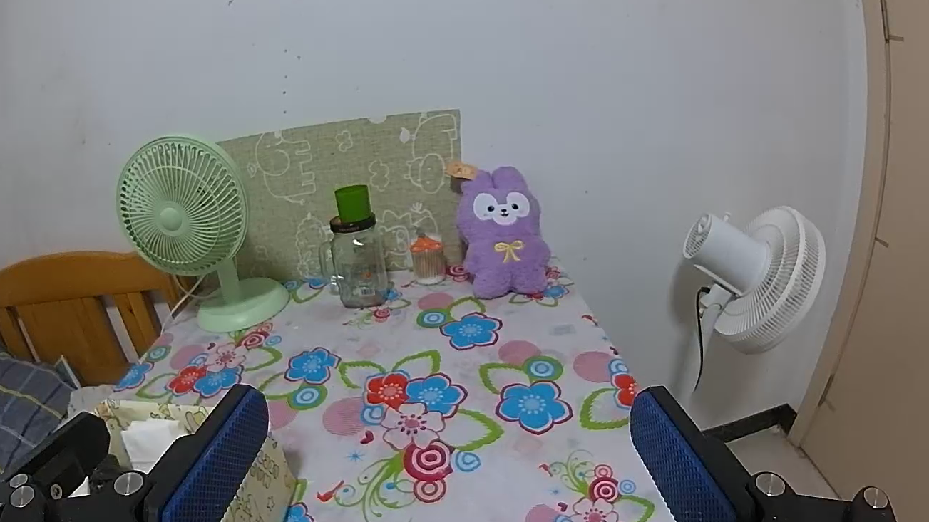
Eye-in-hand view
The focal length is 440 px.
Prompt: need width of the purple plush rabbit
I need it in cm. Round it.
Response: Around 13 cm.

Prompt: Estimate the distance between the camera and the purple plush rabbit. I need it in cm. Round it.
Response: Around 68 cm.

